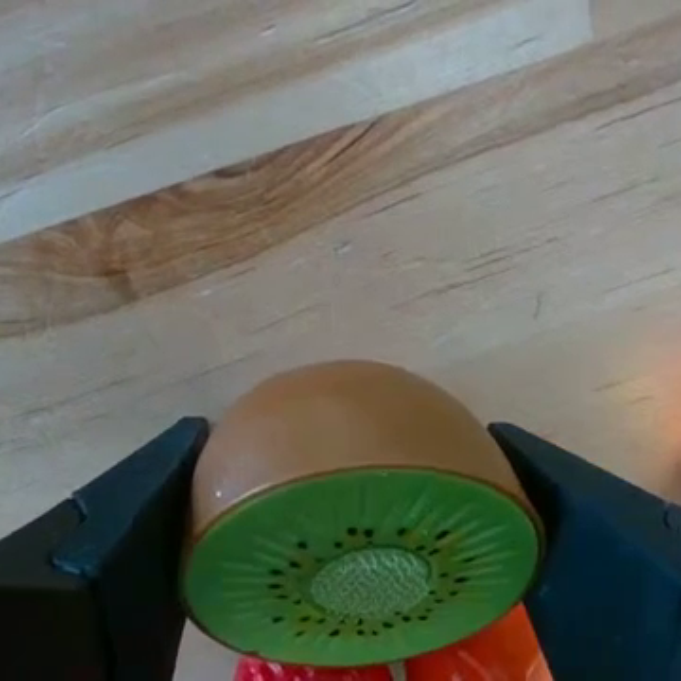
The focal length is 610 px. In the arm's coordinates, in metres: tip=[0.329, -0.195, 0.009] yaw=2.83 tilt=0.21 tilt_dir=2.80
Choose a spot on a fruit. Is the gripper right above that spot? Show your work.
Fruit: at (366, 551)
Going straight down, the gripper lands at: (343, 451)
Offset right in the picture ≈ -0.007 m, after correcting for the viewing angle (in raw pixels, the point is right of the landing spot)
Offset up in the picture ≈ 0.004 m
Picture right, in the arm's axes = (cos(yaw), sin(yaw)) = (cos(2.83), sin(2.83)) = (-0.952, 0.307)
Picture up, in the arm's axes = (-sin(yaw), cos(yaw)) = (-0.307, -0.952)
Move = offset right × picture right + offset up × picture up = -0.007 × (-0.952, 0.307) + 0.004 × (-0.307, -0.952) = (0.005, -0.006) m
New position = tip + move = (0.329, -0.195) + (0.005, -0.006) = (0.334, -0.201) m
Distance to move = √(0.005² + (-0.006)²) = 0.008 m
Lined up (within 0.02 m)? 0.008 < 0.02, so yes
